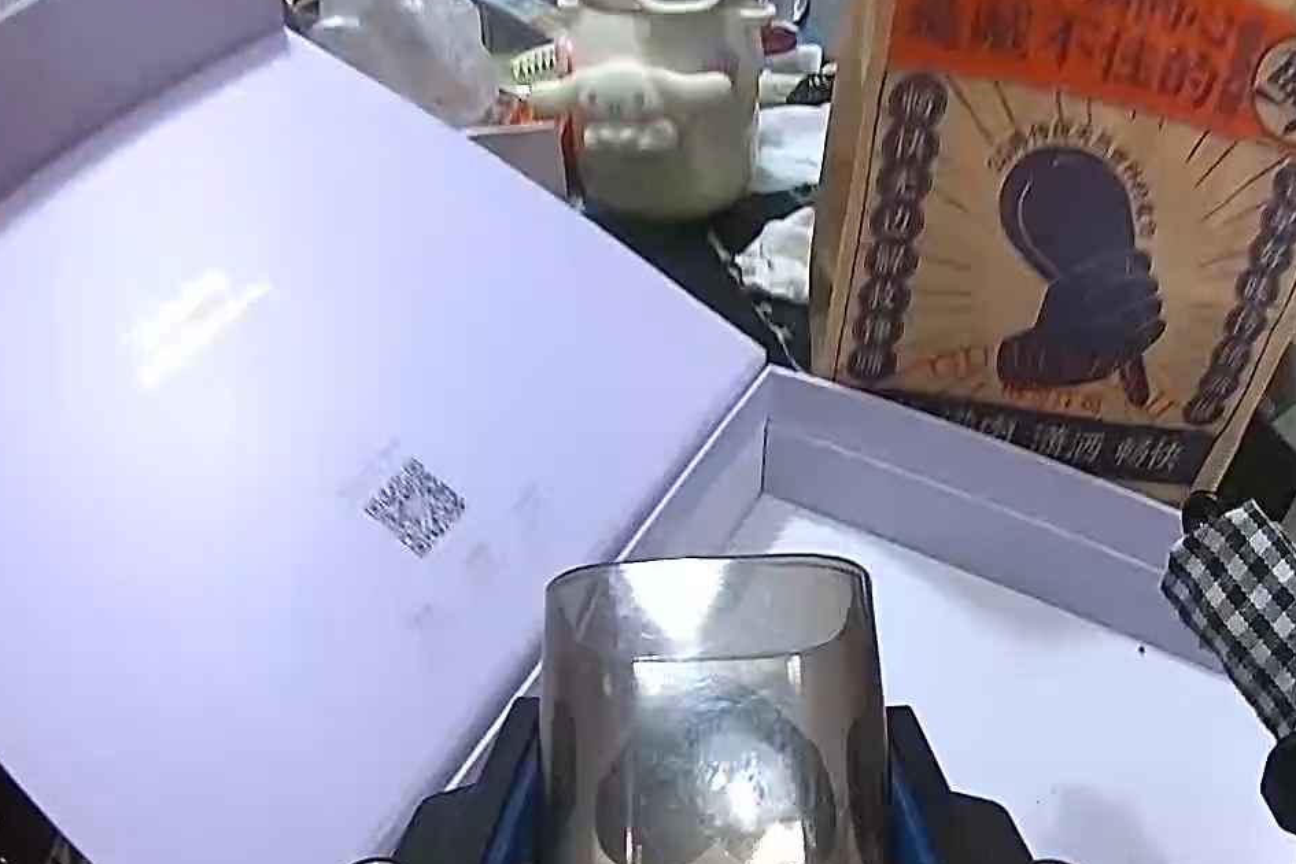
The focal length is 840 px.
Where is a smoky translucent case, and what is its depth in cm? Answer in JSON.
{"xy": [709, 744], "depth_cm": 9.4}
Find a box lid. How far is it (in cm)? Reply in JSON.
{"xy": [161, 401], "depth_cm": 17.5}
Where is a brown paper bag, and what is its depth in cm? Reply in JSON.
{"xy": [1107, 168], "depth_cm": 19.5}
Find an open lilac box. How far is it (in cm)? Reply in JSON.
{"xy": [984, 483], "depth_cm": 24.4}
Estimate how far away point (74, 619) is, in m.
0.146
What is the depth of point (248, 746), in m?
0.152
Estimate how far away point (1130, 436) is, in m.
0.254
